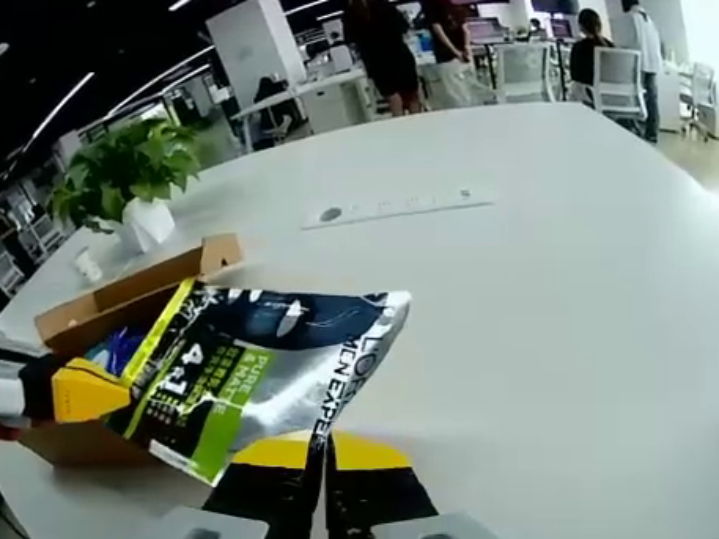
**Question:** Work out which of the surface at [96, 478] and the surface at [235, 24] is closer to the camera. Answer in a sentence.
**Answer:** In the depth comparison of the surface at [96, 478] and the surface at [235, 24], the closer one is the surface at [96, 478].

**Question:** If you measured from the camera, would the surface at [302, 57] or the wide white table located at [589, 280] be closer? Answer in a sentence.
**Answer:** Comparing the surface at [302, 57] with the wide white table located at [589, 280], the nearer to the camera is the wide white table located at [589, 280].

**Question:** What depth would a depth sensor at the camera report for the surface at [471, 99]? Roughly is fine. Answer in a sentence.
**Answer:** Looking through the camera, the surface at [471, 99] is about 8 ft away.

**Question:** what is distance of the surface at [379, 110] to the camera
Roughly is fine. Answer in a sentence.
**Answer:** In this image, the depth of the surface at [379, 110] is roughly 9 ft.

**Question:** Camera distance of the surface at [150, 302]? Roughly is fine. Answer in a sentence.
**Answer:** From the viewpoint of this photo, the surface at [150, 302] is 1 ft away.

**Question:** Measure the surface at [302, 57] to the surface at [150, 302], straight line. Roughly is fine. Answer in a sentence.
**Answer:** Measured point to point, the surface at [302, 57] and the surface at [150, 302] are 20 ft apart.

